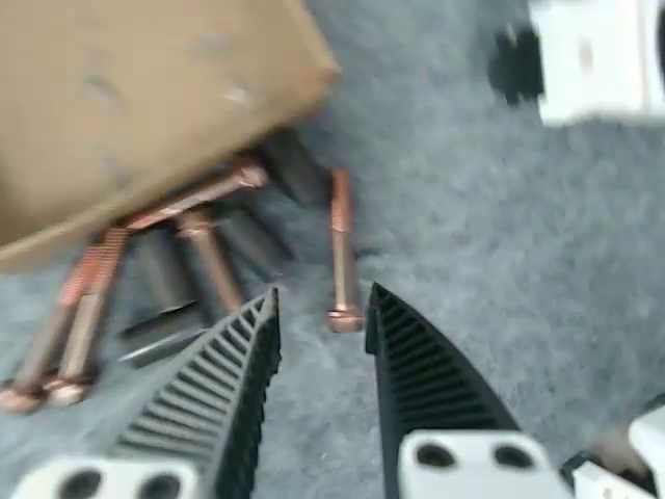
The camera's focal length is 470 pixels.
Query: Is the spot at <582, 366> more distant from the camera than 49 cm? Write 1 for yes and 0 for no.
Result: 0
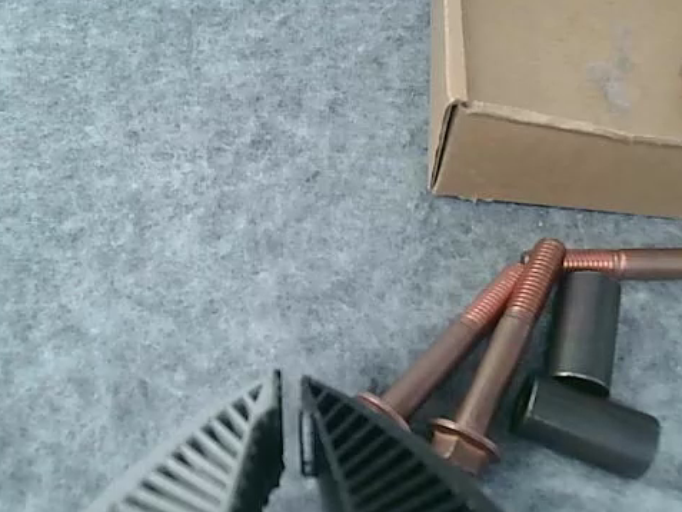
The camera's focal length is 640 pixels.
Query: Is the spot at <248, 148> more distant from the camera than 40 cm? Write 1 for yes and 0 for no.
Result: 0
